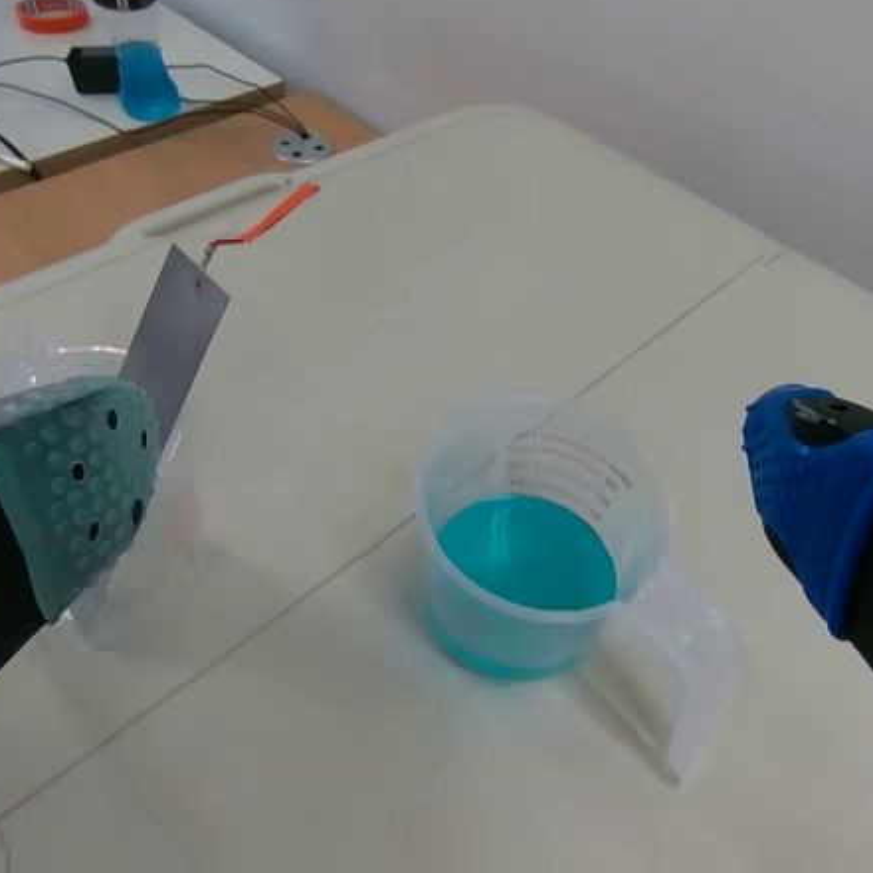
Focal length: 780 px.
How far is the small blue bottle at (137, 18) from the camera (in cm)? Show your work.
Physical size ≈ 6.1 cm
Edges: (106, 27), (158, 13)
Size in pixels = sqrt((158 - 106)^2 + (27 - 13)^2) = 54 px
Depth = focal length * physical size / size in pixels = 780 * 6.1 / 54 = 88.1 cm
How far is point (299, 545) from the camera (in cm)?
34.5
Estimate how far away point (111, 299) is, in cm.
43.3
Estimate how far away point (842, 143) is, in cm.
61.7
